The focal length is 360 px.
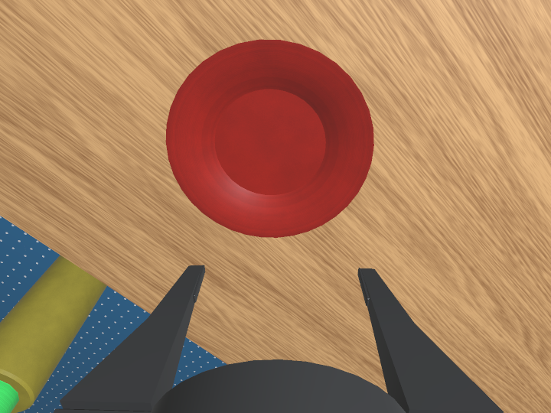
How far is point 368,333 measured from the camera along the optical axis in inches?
15.11

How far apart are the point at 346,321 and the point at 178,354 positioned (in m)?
0.28

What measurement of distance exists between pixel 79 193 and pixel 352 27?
25.3 centimetres

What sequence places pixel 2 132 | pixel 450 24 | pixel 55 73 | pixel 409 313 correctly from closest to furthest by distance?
pixel 450 24, pixel 55 73, pixel 2 132, pixel 409 313

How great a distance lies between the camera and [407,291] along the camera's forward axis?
1.160 ft

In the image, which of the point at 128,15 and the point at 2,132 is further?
the point at 2,132

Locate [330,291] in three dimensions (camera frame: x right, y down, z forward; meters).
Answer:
(0.055, 0.083, 0.356)

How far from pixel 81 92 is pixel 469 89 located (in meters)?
0.28

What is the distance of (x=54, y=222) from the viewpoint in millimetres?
325

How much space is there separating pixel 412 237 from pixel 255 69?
197mm

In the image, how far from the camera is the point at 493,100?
0.26 m

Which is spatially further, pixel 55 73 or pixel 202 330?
pixel 202 330

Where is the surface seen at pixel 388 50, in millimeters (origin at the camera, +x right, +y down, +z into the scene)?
(77, -107, 248)

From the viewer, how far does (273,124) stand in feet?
0.89

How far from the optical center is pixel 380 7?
235mm

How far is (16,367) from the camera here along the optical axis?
1.356ft

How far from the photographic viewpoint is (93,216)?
1.051 ft

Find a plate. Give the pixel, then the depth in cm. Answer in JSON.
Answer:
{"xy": [269, 138], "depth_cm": 27.7}
